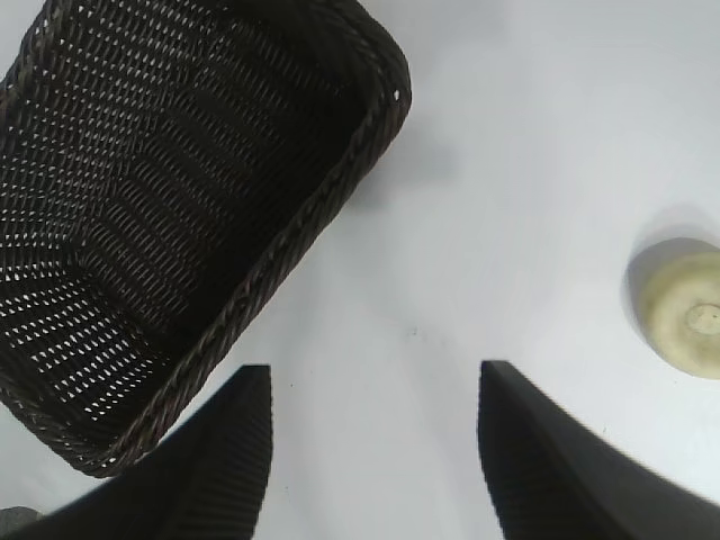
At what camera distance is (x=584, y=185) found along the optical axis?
31.6cm

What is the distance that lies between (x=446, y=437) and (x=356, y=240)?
0.13m

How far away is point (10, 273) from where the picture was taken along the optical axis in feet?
1.10

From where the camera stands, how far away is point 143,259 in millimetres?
370

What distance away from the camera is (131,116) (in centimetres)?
35.6

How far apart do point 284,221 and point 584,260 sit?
6.84 inches

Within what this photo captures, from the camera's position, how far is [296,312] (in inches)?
13.98

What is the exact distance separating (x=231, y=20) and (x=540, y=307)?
0.816ft

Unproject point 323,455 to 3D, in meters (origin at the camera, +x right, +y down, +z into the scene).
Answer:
(-0.025, 0.120, 0.350)

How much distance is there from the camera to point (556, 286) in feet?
1.05

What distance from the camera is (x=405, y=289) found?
0.34 m

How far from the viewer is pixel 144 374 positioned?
0.34 meters

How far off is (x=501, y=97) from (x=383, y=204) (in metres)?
0.09

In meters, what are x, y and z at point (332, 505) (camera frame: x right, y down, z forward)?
(-0.019, 0.149, 0.349)

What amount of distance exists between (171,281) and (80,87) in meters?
0.12

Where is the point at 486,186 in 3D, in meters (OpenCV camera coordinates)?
(0.070, -0.041, 0.328)

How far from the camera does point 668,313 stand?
282mm

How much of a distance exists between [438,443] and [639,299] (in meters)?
0.14
